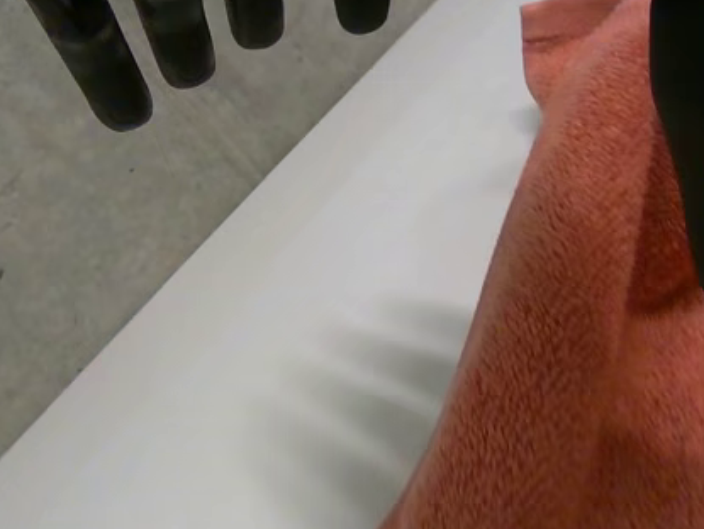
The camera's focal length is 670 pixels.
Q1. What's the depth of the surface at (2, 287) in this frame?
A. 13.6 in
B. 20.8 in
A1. B. 20.8 in

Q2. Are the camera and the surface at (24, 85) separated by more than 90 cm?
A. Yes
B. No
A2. B. No

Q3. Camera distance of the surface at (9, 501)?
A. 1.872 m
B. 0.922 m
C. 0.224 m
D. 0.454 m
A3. D. 0.454 m

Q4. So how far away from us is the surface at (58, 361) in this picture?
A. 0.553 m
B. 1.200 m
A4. A. 0.553 m

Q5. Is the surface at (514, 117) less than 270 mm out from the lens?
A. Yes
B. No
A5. B. No

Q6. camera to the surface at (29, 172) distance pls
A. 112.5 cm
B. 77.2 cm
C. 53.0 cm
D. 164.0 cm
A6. C. 53.0 cm

